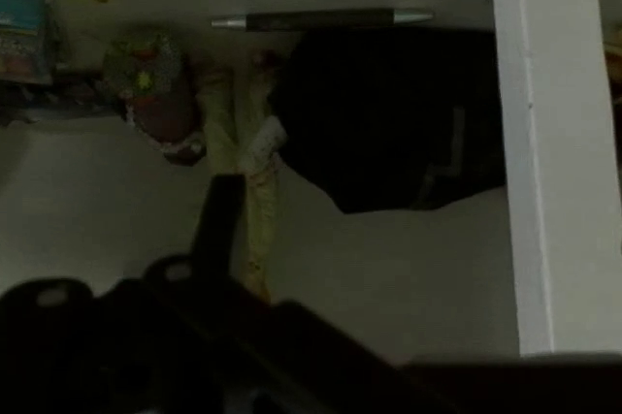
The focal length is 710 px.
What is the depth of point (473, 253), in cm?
75.9
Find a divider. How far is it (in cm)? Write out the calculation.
Location: (551, 69)
Endpoints: (498, 59), (601, 48)
Size in the image = sqrt((601 - 498)^2 + (59 - 48)^2) = 104 px
Physical size: about 4.9 cm
Distance from the camera = focal length * physical size / size in the image = 710 * 4.9 / 104 = 33.5 cm
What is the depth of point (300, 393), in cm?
8.2
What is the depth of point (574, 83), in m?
0.343
